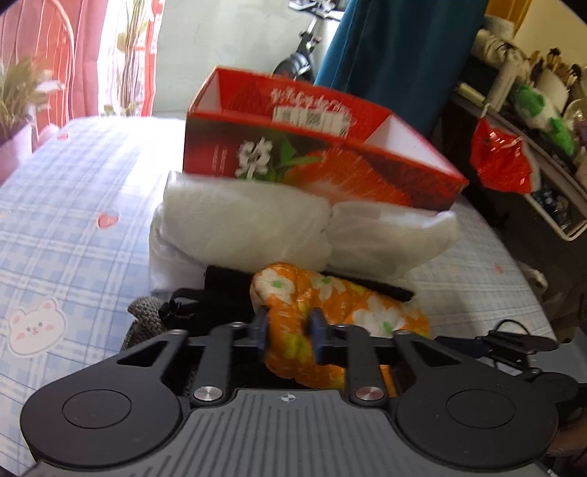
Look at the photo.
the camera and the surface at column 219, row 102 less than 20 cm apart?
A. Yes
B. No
B
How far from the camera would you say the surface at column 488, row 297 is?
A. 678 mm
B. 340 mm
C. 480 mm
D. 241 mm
B
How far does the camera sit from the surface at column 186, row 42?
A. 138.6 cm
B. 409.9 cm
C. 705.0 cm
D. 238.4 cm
A
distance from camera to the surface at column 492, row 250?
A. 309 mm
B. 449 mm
B
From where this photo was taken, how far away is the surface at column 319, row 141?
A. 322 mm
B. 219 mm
B
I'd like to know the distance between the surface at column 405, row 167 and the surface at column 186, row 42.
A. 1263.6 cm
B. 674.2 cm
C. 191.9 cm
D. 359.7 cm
C
